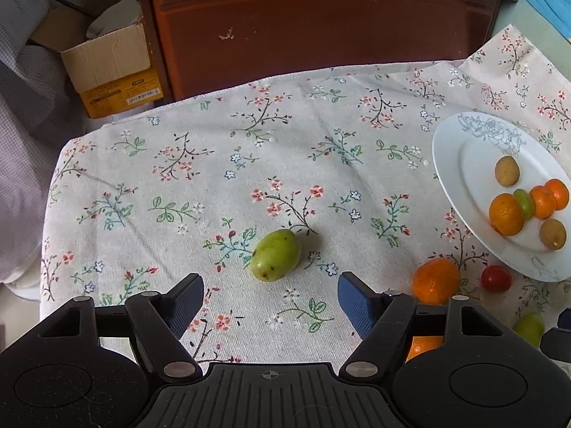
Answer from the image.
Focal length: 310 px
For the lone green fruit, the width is 4 cm.
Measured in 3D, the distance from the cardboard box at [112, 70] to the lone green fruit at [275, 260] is 35 cm.
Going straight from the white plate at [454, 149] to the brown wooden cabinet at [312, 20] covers 19 cm.
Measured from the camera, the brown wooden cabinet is 27 cm away.
